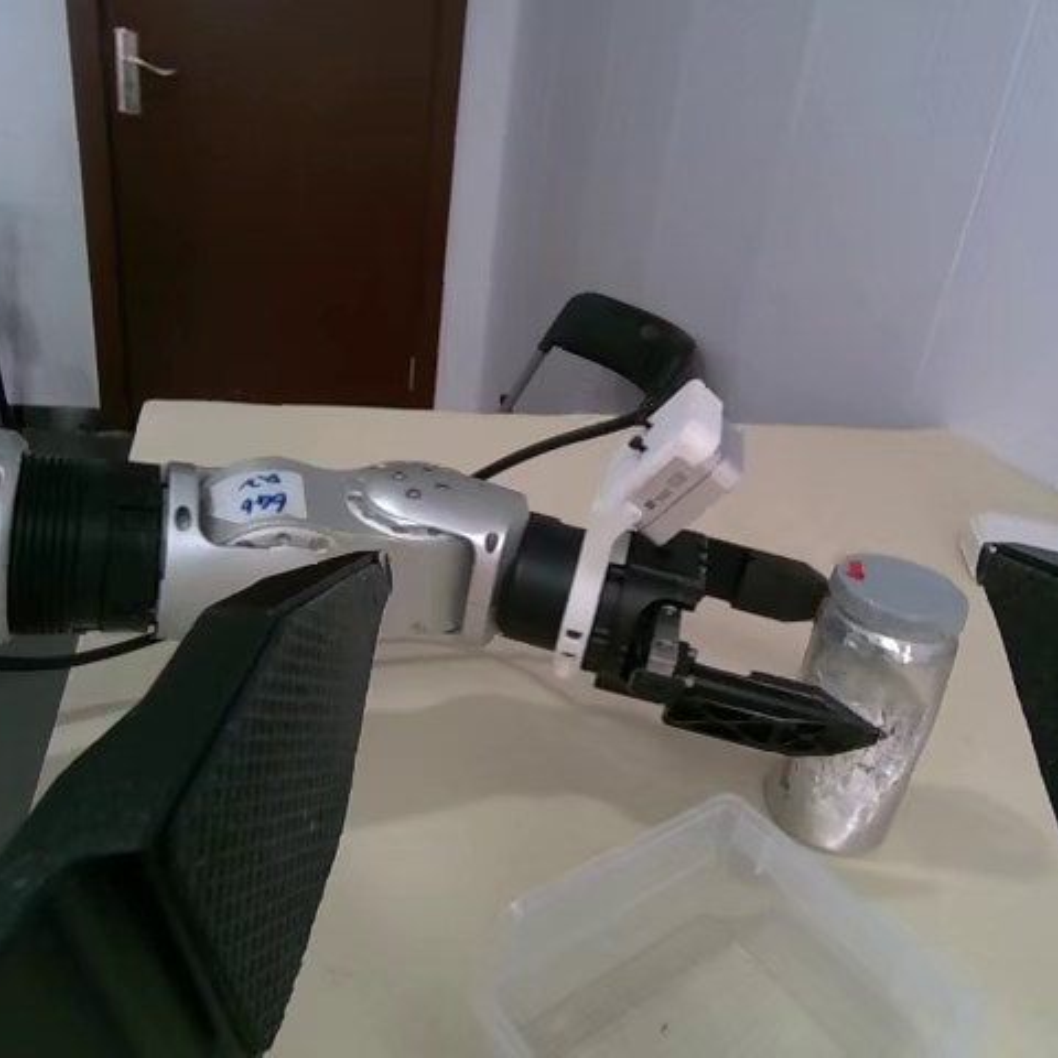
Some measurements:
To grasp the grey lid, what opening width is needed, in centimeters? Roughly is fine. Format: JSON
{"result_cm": 5}
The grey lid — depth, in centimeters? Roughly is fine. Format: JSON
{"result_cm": 32}
